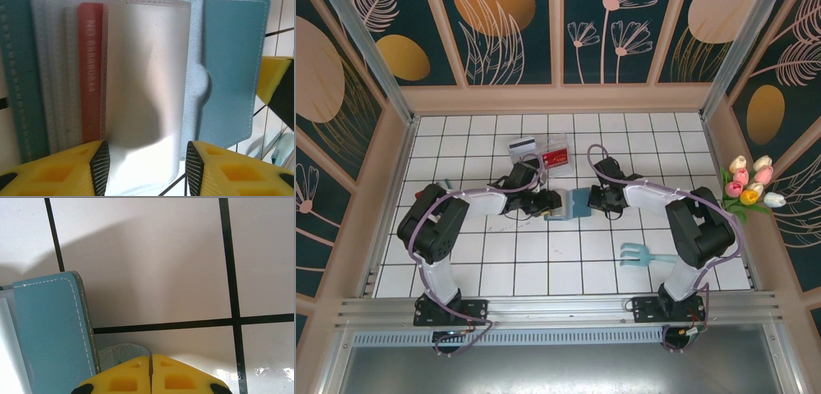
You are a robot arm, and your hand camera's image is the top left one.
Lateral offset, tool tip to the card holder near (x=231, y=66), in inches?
right: 2.1 in

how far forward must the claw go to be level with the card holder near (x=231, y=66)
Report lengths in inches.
approx. 2.0 in

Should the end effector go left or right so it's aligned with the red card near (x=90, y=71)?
left

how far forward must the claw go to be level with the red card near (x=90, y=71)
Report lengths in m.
approx. 0.008 m

